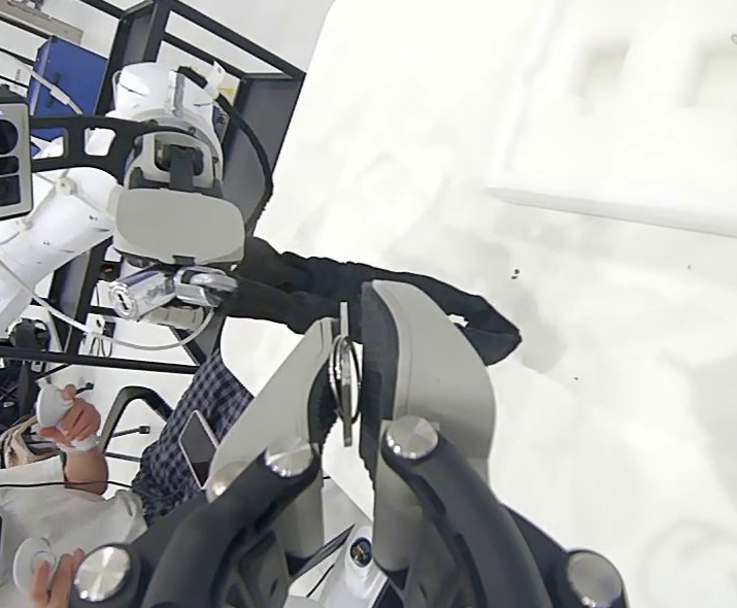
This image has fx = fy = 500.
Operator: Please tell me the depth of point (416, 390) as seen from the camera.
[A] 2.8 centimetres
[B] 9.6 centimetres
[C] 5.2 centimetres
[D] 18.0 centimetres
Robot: [B] 9.6 centimetres
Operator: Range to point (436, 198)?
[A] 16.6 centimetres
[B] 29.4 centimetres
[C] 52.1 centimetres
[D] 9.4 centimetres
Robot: [C] 52.1 centimetres
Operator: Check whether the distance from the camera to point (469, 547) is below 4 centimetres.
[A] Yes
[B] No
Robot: [B] No
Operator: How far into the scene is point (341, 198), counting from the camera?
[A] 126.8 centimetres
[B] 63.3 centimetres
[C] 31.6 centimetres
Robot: [B] 63.3 centimetres
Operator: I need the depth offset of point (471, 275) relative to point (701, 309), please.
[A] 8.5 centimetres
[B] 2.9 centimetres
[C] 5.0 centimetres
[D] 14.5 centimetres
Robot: [D] 14.5 centimetres
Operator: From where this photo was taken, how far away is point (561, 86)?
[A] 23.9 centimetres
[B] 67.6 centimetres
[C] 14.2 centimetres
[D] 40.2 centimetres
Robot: [D] 40.2 centimetres
